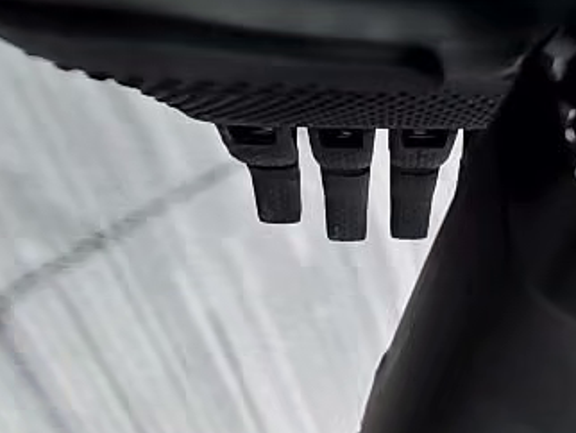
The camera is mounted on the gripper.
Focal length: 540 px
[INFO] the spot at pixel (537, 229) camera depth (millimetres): 58
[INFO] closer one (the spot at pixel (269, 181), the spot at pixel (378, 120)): spot at pixel (378, 120)
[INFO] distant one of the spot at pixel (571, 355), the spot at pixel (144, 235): spot at pixel (144, 235)
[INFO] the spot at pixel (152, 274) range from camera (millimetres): 771
